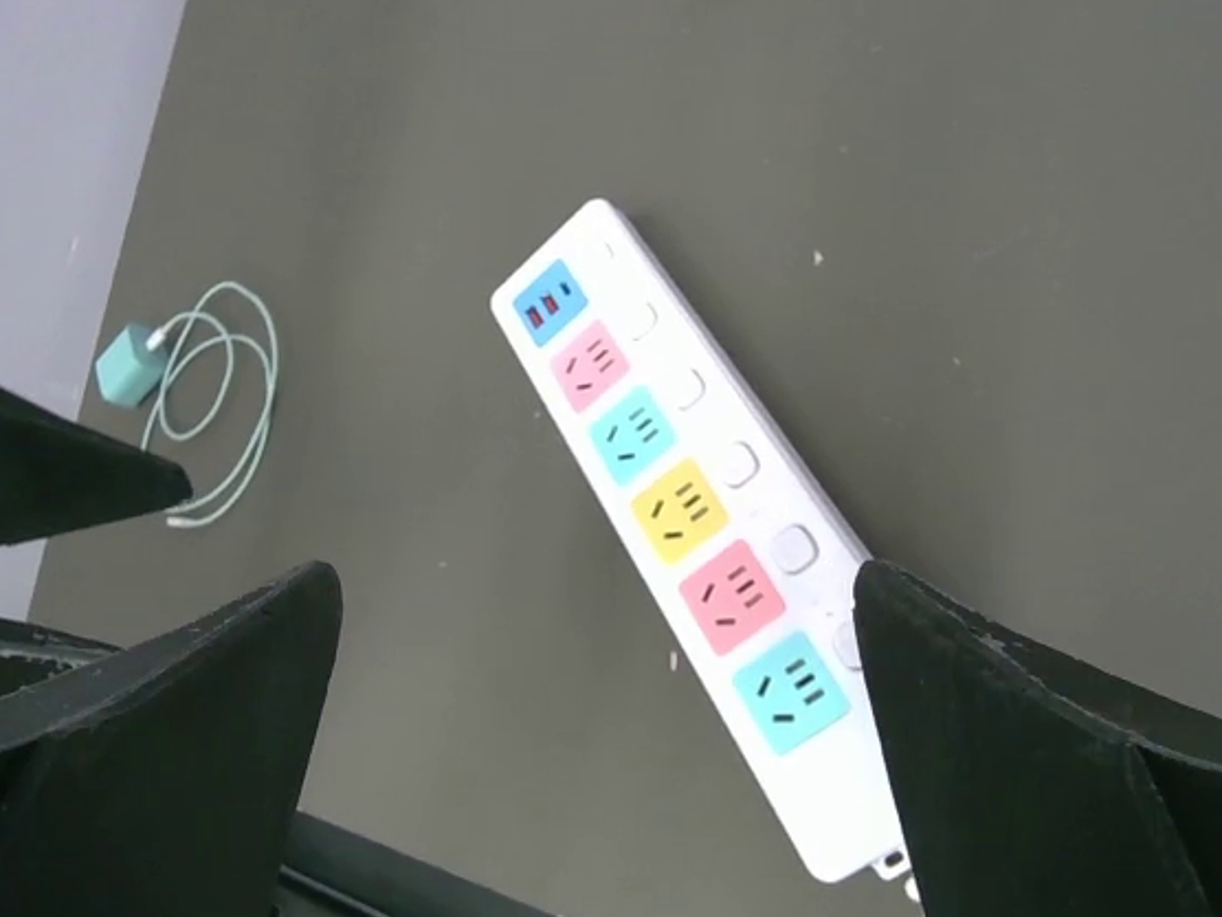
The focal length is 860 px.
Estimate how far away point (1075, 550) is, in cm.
30.3
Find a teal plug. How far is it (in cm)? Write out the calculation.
Pixel: (130, 368)
Endpoints: (104, 399), (151, 344)
Size in pixels = √((151 − 104)² + (399 − 344)²) = 72 px
Real size ≈ 5.2 cm
Distance = focal length × real size / size in pixels = 860 × 5.2 / 72 = 62.1 cm
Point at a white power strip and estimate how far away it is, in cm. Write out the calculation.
Pixel: (741, 548)
Endpoints: (653, 591), (823, 493)
Size in pixels = √((823 − 653)² + (591 − 493)²) = 196 px
Real size ≈ 7.9 cm
Distance = focal length × real size / size in pixels = 860 × 7.9 / 196 = 34.7 cm
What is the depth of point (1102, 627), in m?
0.294
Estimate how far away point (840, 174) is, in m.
0.381
